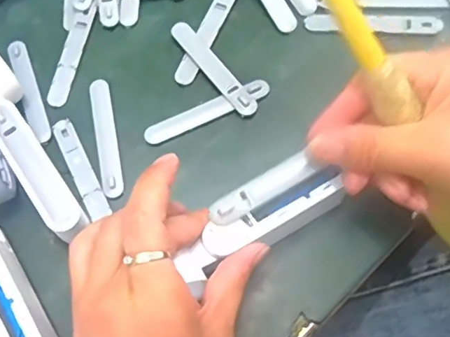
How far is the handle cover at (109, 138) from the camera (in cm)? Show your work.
Edge pixels: (97, 79), (115, 198)
True span ≈ 8.7 cm
Apparent span = √((115 - 97)² + (198 - 79)²) = 120 px
Focal length ≈ 540 px
Depth = focal length · true span / apparent span = 540 · 8.7 / 120 = 39.1 cm
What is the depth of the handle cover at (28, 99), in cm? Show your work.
Edge pixels: (13, 41), (44, 143)
True span ≈ 8.1 cm
Apparent span = √((44 - 13)² + (143 - 41)²) = 107 px
Depth = focal length · true span / apparent span = 540 · 8.1 / 107 = 40.9 cm
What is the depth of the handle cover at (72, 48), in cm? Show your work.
Edge pixels: (93, 2), (58, 107)
True span ≈ 8.6 cm
Apparent span = √((93 - 58)² + (107 - 2)²) = 111 px
Depth = focal length · true span / apparent span = 540 · 8.6 / 111 = 41.8 cm
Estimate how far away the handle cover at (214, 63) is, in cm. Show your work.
Edge pixels: (175, 24), (253, 114)
True span ≈ 8.7 cm
Apparent span = √((253 - 175)² + (114 - 24)²) = 119 px
Depth = focal length · true span / apparent span = 540 · 8.7 / 119 = 39.5 cm
